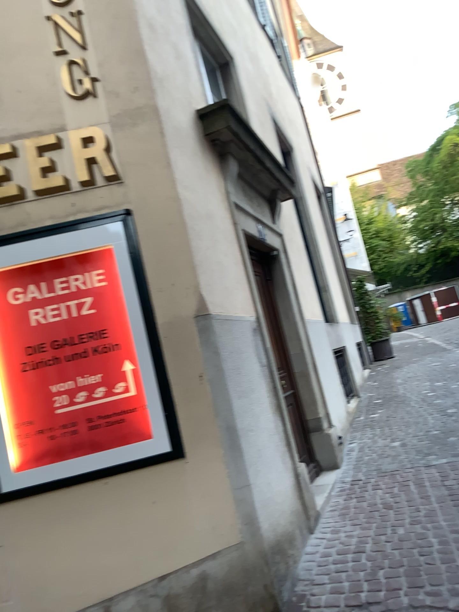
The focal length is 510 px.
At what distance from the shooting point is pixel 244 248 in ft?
14.1

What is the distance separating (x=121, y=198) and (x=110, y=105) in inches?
22.8

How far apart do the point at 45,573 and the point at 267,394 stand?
5.82 feet

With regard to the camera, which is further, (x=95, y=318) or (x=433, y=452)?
(x=433, y=452)

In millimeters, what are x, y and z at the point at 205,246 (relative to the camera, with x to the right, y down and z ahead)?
(-163, -382, 3352)

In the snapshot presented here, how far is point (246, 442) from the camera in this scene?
121 inches

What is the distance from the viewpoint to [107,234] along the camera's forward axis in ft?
9.62

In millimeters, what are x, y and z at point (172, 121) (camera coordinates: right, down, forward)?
(-381, -1193, 3334)

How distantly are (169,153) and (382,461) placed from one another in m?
3.51

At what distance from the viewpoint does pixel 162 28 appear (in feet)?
11.9

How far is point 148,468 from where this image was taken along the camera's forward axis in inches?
110

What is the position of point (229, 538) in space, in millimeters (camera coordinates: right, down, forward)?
(-5, 1269, 2768)

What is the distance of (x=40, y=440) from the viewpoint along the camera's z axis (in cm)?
288

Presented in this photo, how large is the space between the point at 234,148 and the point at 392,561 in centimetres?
319

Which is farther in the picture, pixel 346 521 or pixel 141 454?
pixel 346 521

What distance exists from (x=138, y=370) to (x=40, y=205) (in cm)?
111

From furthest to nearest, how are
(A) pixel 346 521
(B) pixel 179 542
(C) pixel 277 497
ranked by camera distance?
1. (A) pixel 346 521
2. (C) pixel 277 497
3. (B) pixel 179 542

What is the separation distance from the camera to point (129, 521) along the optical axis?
2.76 m

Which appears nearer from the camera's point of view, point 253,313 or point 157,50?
point 157,50

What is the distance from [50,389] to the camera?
2.92m

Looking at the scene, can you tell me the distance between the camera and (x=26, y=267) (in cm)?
300

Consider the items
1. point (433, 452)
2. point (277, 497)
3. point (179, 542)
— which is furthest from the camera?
point (433, 452)

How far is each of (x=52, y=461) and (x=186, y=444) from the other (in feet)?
2.51
